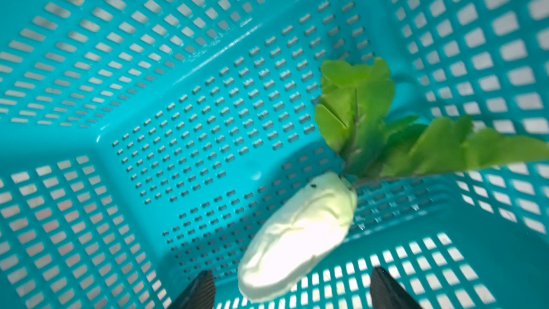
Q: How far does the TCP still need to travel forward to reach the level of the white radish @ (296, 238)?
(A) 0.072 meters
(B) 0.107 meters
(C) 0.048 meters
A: C
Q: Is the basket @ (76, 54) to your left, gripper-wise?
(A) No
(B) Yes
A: B
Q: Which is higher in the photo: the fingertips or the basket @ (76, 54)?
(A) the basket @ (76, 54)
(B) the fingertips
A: A
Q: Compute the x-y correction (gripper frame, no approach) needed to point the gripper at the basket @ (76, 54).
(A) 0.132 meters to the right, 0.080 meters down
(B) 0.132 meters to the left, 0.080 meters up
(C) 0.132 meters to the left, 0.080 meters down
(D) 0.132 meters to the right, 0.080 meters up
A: B
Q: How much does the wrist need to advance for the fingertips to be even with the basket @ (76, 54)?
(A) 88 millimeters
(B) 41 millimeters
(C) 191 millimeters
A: A
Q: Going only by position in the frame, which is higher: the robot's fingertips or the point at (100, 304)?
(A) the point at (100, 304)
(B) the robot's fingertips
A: B
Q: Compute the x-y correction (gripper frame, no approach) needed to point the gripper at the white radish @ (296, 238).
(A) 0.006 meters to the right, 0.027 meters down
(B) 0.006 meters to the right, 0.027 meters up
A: A
